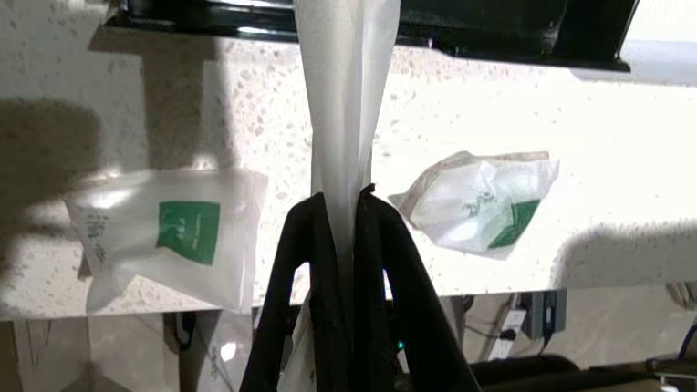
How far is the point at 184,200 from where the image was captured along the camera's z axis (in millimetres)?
264

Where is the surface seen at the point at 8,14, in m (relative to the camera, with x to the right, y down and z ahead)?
(-0.136, -0.073, 0.230)

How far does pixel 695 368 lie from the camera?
0.529m

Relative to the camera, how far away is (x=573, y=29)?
0.290m

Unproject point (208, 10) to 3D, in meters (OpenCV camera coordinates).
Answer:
(-0.057, -0.075, 0.243)

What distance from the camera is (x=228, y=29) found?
22.6cm

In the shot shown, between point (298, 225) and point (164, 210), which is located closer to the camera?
point (298, 225)

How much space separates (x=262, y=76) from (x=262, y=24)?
0.098 ft

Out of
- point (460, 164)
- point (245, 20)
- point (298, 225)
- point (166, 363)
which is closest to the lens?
point (298, 225)

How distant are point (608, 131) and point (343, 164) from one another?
0.878 feet

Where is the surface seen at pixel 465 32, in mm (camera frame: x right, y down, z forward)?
(52, -74, 282)

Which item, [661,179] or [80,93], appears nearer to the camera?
[80,93]

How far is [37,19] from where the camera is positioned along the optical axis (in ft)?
0.770

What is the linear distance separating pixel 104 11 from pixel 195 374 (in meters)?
0.942

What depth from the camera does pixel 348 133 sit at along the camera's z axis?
12.0 centimetres

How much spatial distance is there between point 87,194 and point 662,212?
1.090ft

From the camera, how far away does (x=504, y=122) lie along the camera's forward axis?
0.322 metres

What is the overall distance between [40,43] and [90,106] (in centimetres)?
3.1

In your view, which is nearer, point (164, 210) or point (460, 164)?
point (164, 210)

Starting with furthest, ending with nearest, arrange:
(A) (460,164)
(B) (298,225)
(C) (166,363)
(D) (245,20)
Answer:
(C) (166,363), (A) (460,164), (D) (245,20), (B) (298,225)

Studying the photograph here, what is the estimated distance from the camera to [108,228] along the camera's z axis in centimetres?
25.7

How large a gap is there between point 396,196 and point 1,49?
196 mm

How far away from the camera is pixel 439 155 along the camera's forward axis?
31.8 cm
